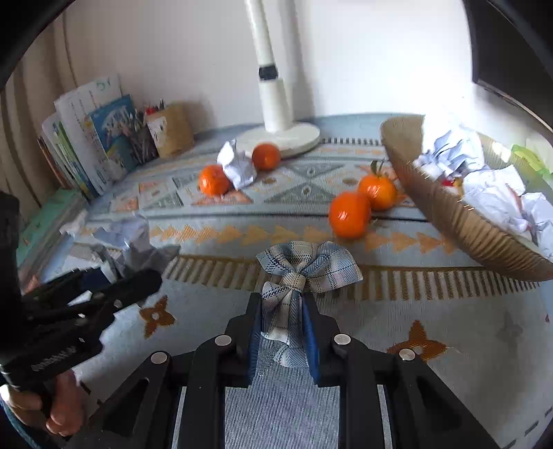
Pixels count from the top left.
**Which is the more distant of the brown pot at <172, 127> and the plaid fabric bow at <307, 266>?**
brown pot

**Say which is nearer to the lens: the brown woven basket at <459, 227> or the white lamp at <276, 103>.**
brown woven basket

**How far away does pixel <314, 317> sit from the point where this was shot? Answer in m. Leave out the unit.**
0.092

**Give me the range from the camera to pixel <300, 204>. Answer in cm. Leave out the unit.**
21.8

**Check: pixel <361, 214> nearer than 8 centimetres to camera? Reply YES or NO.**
NO

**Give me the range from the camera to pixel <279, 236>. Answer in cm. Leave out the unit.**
19.2

